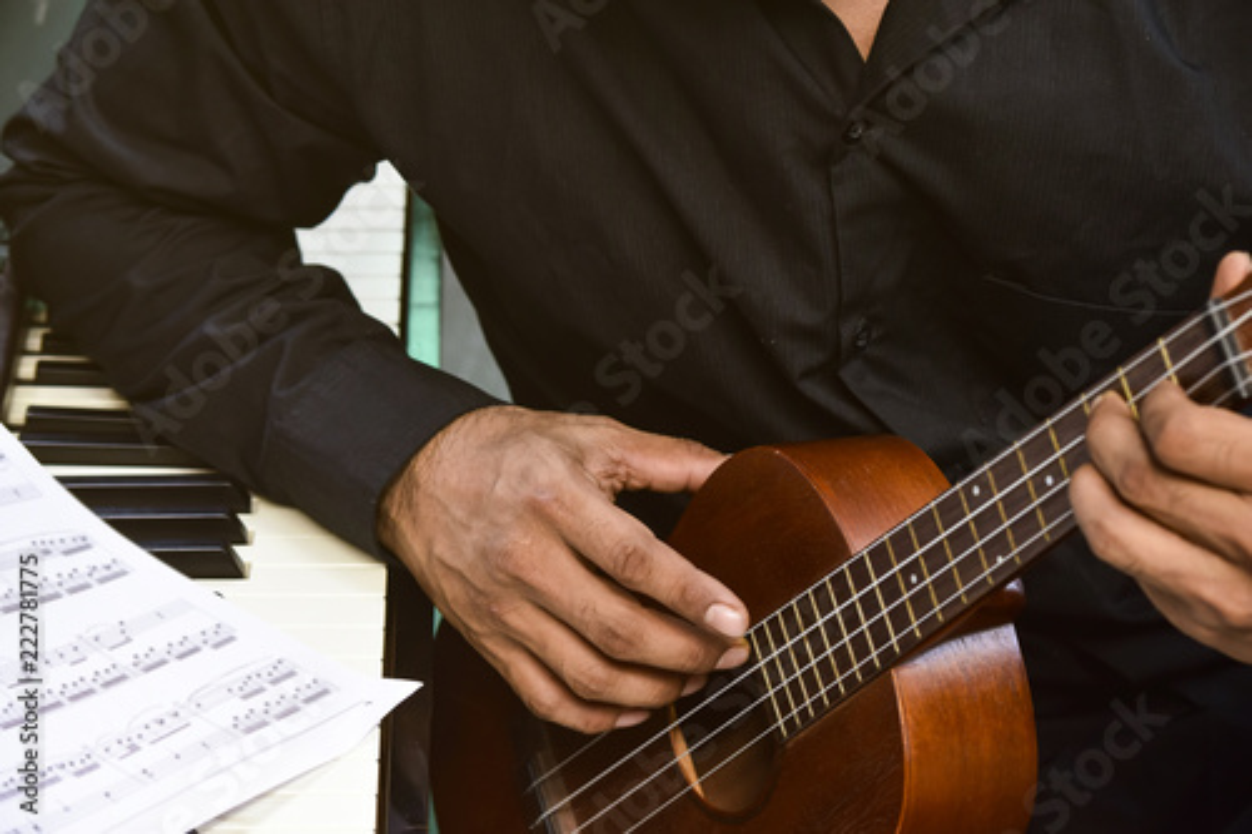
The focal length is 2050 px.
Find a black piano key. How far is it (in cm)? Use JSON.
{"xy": [161, 492], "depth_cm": 85.7}
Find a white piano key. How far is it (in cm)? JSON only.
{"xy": [304, 582], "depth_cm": 82.3}
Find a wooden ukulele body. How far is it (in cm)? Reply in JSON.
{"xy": [807, 775], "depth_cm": 74.8}
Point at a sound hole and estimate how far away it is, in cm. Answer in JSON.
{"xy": [727, 745], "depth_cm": 79.7}
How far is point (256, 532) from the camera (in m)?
0.854
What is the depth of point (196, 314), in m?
0.907
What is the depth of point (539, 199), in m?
0.885
